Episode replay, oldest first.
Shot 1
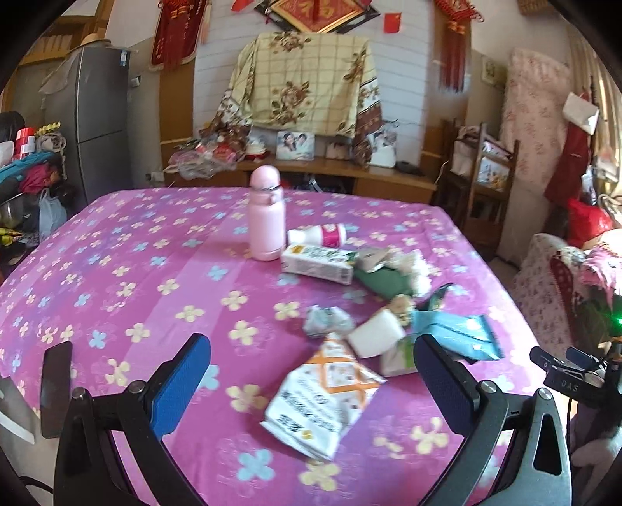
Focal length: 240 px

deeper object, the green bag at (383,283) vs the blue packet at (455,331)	green bag
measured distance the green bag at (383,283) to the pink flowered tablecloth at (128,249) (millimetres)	553
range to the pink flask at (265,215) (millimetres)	388
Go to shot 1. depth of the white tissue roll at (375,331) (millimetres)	265
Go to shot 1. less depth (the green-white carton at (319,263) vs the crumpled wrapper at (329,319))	crumpled wrapper
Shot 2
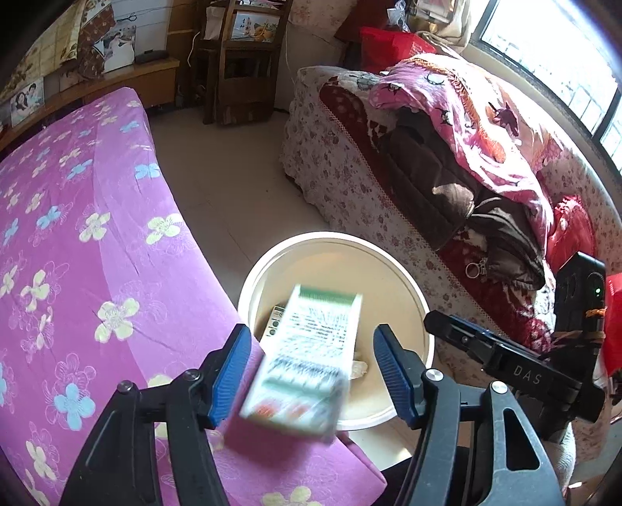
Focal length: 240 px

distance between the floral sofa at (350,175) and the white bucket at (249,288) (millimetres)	507
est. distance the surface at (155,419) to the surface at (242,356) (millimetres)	50
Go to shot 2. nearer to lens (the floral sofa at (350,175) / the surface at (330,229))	floral sofa at (350,175)
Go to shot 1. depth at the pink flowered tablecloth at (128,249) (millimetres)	445
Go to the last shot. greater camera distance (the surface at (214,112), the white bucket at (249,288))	surface at (214,112)
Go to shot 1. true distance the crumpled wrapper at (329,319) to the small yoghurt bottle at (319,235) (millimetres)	204
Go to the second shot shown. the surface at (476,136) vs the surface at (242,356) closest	surface at (242,356)
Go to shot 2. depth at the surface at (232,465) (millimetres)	105
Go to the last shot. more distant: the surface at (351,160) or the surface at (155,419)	surface at (351,160)
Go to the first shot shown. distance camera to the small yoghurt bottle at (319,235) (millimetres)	457
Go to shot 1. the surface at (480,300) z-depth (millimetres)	381
